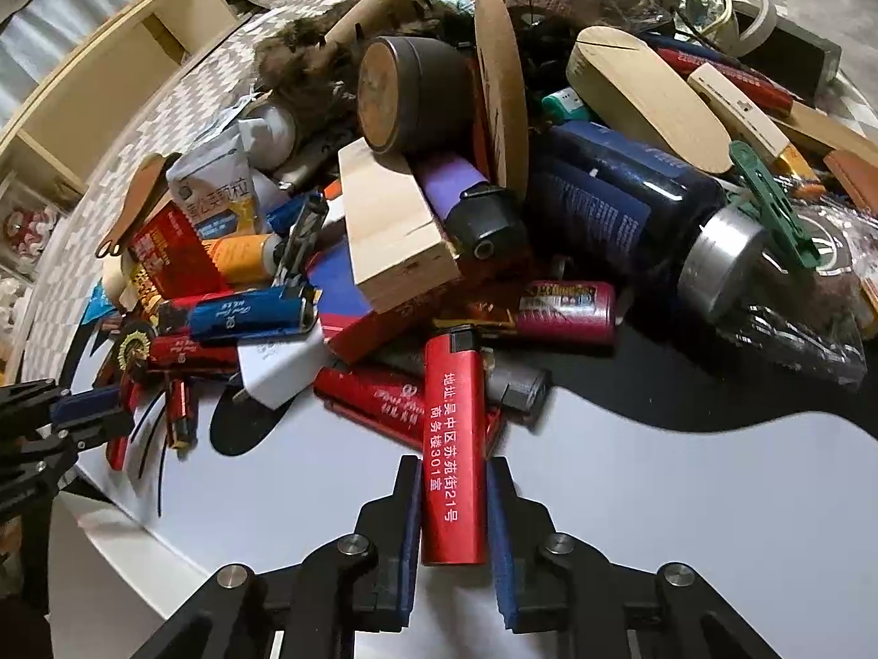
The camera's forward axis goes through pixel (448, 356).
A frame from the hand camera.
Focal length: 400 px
Query: where is the green clothespin relative to the camera? answer as x, y, z in millimeters, using x right, y down, z forward.
Result: (106, -52, 91)
Query: In millimeters, what is the displacement from the camera's optical center to the red lighter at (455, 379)? Use the axes x right, y down, z forward.
Result: (1, 4, 124)
